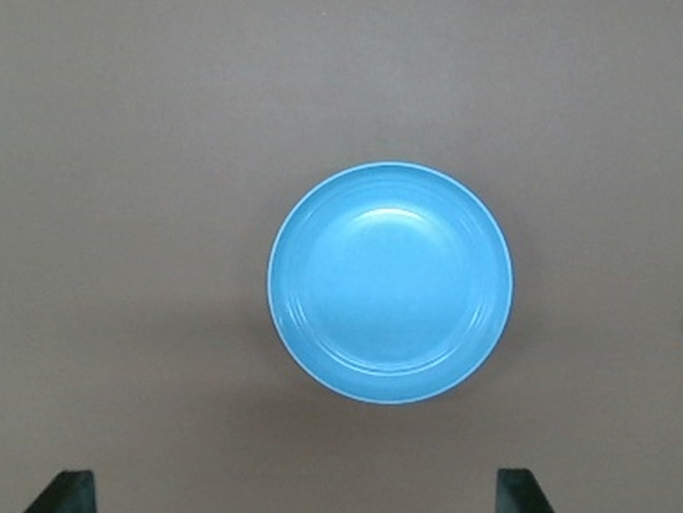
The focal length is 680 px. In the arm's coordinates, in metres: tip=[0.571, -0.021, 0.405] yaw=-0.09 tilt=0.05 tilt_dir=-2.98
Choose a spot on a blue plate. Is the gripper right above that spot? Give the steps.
Blue plate: pixel (388, 262)
Where the gripper would land: (352, 253)
Error right in the picture ≈ 0.031 m
Error up in the picture ≈ -0.007 m
Picture right, in the arm's axes = (cos(yaw), sin(yaw)) = (cos(-0.09), sin(-0.09)) = (0.996, -0.090)
Picture up, in the arm's axes = (-sin(yaw), cos(yaw)) = (0.090, 0.996)
Move = error right × picture right + error up × picture up = 0.031 × (0.996, -0.090) + (-0.007) × (0.090, 0.996) = (0.030, -0.010) m
New position = tip + move = (0.571, -0.021) + (0.030, -0.010) = (0.601, -0.031) m
Distance to move = √(0.030² + (-0.010)²) = 0.032 m
Lined up (within 0.02 m)? 0.032 ≥ 0.02, so no
